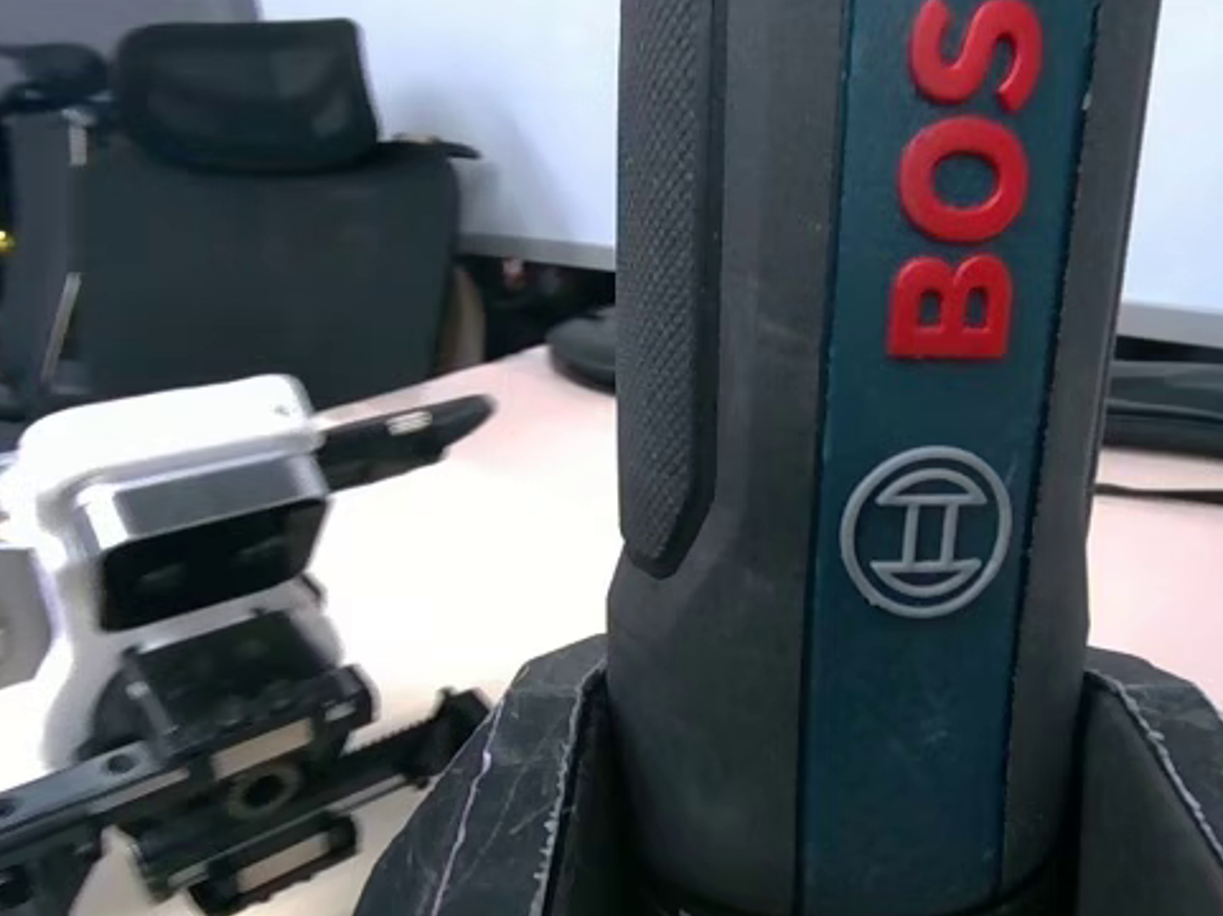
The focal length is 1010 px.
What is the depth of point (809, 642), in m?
0.066
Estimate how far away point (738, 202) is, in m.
0.062
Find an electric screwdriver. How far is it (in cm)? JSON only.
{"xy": [878, 143], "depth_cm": 6.0}
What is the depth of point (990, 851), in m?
0.073
